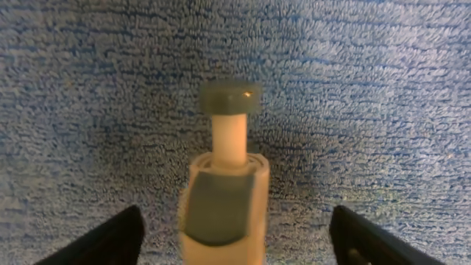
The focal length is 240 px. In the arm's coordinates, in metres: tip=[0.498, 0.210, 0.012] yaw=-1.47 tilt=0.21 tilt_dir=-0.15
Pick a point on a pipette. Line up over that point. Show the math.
Pipette: at (224, 213)
Spot straight below the gripper: (231, 221)
Offset right in the image ~ -0.002 m
Offset up in the image ~ 0.012 m
Image right, in the arm's axes = (cos(yaw), sin(yaw)) = (cos(-1.47), sin(-1.47)) = (0.101, -0.995)
Image up, in the arm's axes = (-sin(yaw), cos(yaw)) = (0.995, 0.101)
Move = offset right * image right + offset up * image up = -0.002 * (0.101, -0.995) + 0.012 * (0.995, 0.101) = (0.012, 0.003) m
Goal = tip + move = (0.498, 0.210) + (0.012, 0.003) = (0.510, 0.213) m
Length of the move = sqrt(0.012**2 + 0.003**2) = 0.012 m
Already lined up (within 0.02 m)? 0.012 < 0.02, so yes
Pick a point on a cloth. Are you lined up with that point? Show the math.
Cloth: at (368, 87)
Spot straight below the gripper: (231, 221)
Offset right in the image ~ 0.055 m
Offset up in the image ~ 0.053 m
Image right, in the arm's axes = (cos(yaw), sin(yaw)) = (cos(-1.47), sin(-1.47)) = (0.101, -0.995)
Image up, in the arm's axes = (-sin(yaw), cos(yaw)) = (0.995, 0.101)
Move = offset right * image right + offset up * image up = 0.055 * (0.101, -0.995) + 0.053 * (0.995, 0.101) = (0.058, -0.049) m
Goal = tip + move = (0.498, 0.210) + (0.058, -0.049) = (0.556, 0.161) m
Length of the move = sqrt(0.058**2 + (-0.049)**2) = 0.076 m
Lined up (within 0.02 m)? 0.076 >= 0.02, so no
